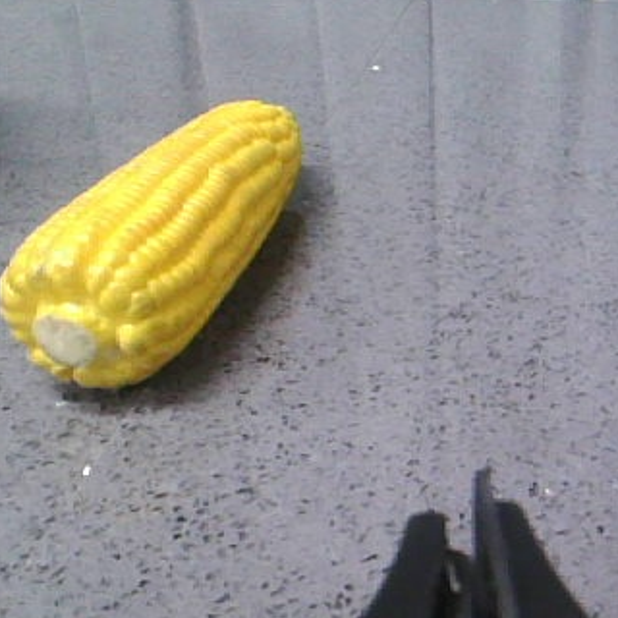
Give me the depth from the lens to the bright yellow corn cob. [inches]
Approx. 10.2 inches
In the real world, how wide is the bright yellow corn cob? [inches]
Approx. 2.1 inches
